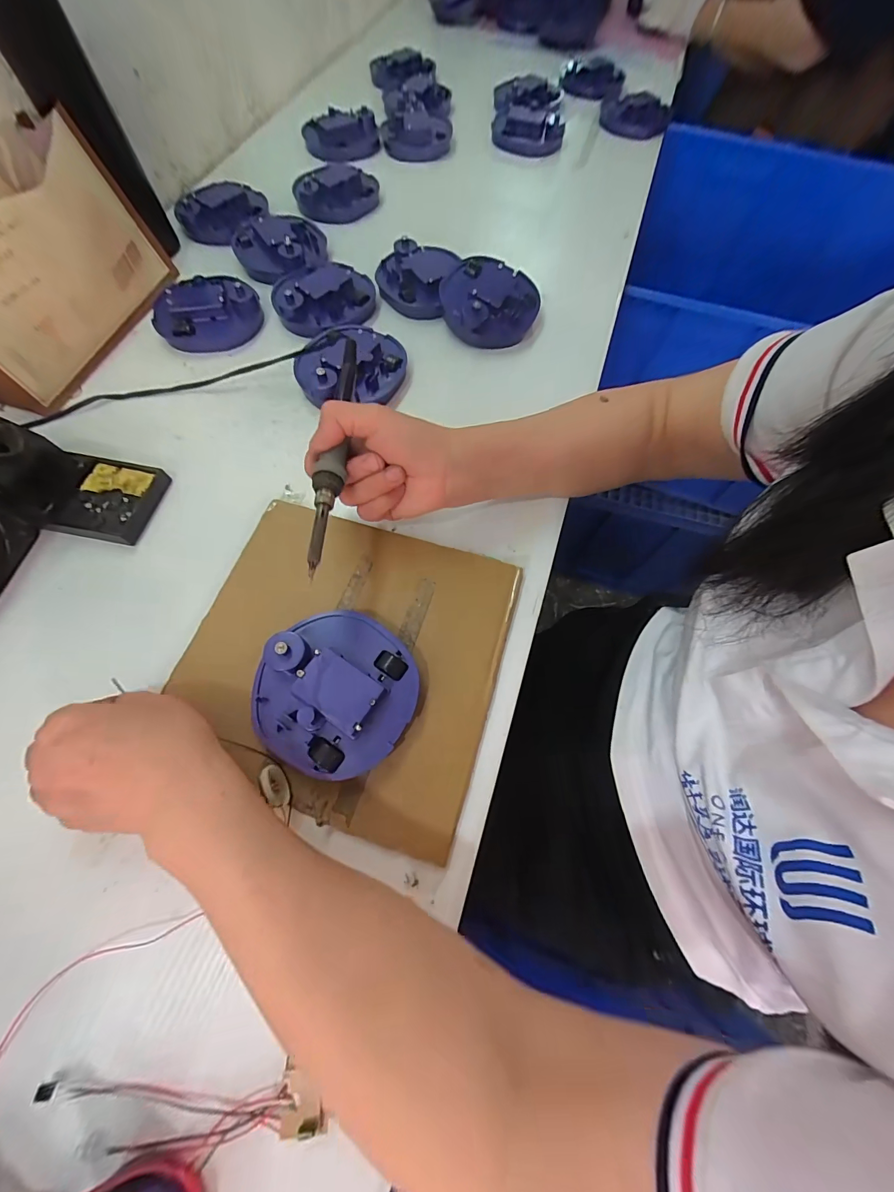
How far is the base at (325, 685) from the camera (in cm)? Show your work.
Opposite edges: (336, 610), (336, 781)
Actual span ≈ 11.9 cm
Span in pixels = 781 - 610 = 171 px
Focal length ≈ 390 px
Depth = focal length * actual span / span in pixels = 390 * 11.9 / 171 = 27.1 cm
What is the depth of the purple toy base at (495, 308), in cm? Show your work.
Opposite edges: (439, 302), (541, 302)
Actual span ≈ 11.2 cm
Span in pixels = 541 - 439 = 102 px
Depth = focal length * actual span / span in pixels = 390 * 11.2 / 102 = 42.8 cm
